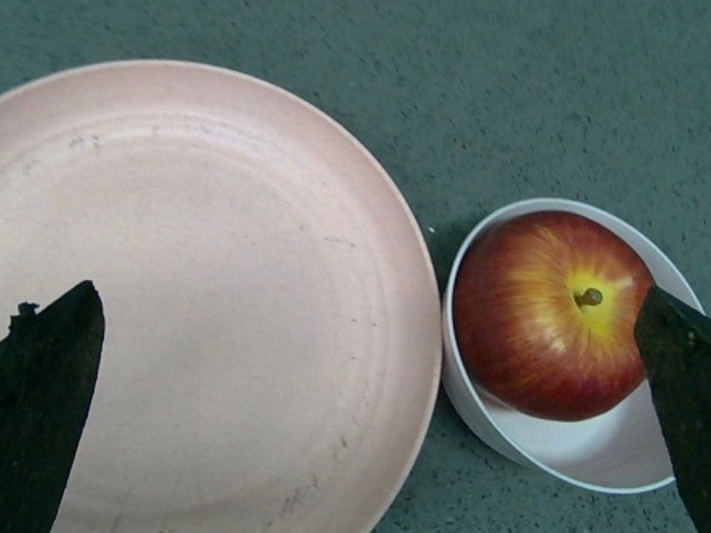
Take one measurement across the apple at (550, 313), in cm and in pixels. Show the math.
Real span ≈ 7.9 cm
Endpoints: (540, 416), (561, 211)
Apparent span = √((561 - 540)² + (416 - 211)²) = 206 px
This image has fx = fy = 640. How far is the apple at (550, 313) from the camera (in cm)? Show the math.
Depth = focal length · real span / apparent span = 640 · 7.9 / 206 = 24.5 cm
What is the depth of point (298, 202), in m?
0.30
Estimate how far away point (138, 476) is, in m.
0.23
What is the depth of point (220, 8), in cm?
36.2
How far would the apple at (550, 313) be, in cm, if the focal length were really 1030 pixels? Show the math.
Depth = focal length · real span / apparent span = 1030 · 7.9 / 206 = 39.5 cm
